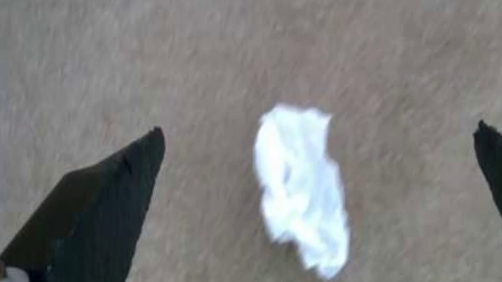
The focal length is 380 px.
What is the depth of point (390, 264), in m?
0.199
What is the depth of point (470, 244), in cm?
19.8
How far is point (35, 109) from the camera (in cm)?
22.7
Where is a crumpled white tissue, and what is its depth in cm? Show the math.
Position in the image: (301, 189)
Edge pixels: (261, 198), (342, 185)
Span in the image = sqrt((342 - 261)**2 + (198 - 185)**2) = 82 px
Real span ~ 4.1 cm
Distance = focal length * real span / span in the image = 380 * 4.1 / 82 = 19.0 cm
